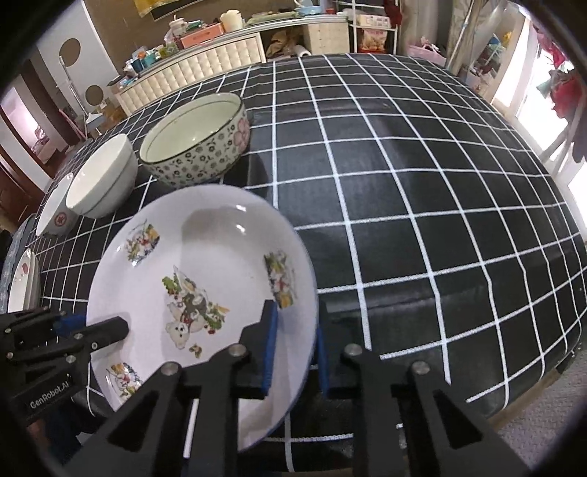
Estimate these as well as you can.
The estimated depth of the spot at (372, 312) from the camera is 12.2 centimeters.
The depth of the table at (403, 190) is 15.5 centimeters.
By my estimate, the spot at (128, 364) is 11.2 centimeters from the camera.
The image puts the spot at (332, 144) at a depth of 18.6 centimeters.
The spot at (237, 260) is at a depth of 14.0 centimeters.
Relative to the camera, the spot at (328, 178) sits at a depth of 16.9 centimeters.
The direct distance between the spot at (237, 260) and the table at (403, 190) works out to 13.3 centimeters.
